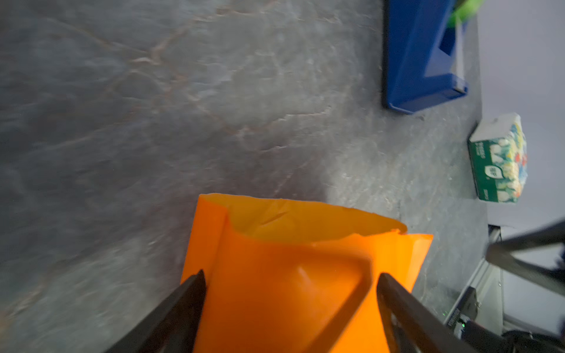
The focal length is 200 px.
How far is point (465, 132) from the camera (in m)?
0.381
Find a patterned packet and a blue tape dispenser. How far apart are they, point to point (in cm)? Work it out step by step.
Patterned packet: at (498, 158), depth ≈ 36.5 cm
Blue tape dispenser: at (422, 55), depth ≈ 20.5 cm
Difference in the image plane ≈ 26.5 cm
Depth difference = 36.5 − 20.5 = 16.0 cm
Total distance = √(difference in the image plane² + depth difference²) = √(26.5² + 16.0²) = 31.0 cm
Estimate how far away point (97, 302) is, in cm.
11.3
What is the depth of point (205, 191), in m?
0.141
